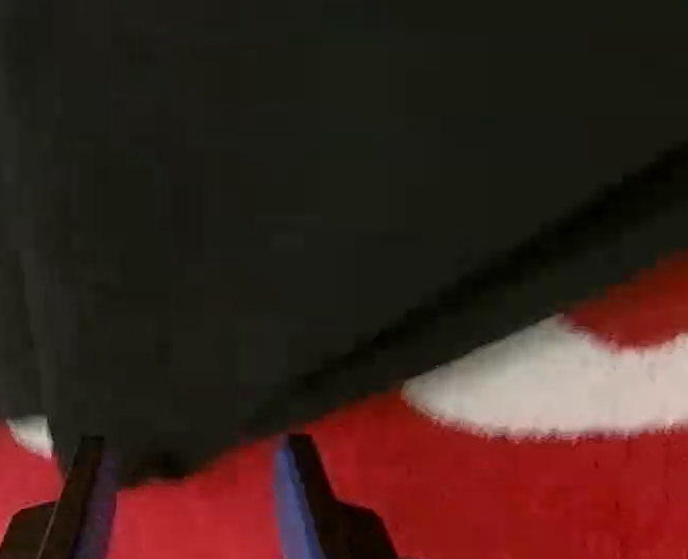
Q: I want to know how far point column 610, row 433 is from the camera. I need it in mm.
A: Point column 610, row 433 sits about 111mm away.
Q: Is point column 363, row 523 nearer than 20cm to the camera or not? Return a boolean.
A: True
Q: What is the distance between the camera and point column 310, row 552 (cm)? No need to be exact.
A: It's roughly 9cm from the lens.
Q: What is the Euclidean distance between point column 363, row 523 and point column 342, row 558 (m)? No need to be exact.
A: 0.01m or so.
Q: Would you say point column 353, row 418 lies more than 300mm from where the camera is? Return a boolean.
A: False
